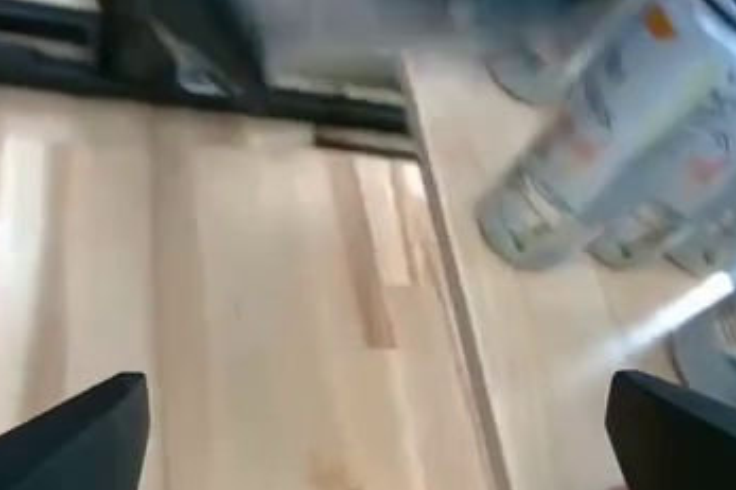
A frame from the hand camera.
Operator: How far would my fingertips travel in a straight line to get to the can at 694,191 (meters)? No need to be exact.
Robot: approx 0.28 m
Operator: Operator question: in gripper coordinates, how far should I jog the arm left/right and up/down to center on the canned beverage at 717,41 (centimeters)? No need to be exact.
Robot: It's 13 cm to the right and 5 cm up.
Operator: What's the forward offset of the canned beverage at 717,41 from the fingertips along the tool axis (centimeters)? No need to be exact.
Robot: 16 cm more.
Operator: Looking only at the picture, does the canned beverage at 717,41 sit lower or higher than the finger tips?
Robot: The canned beverage at 717,41 is higher in the picture.
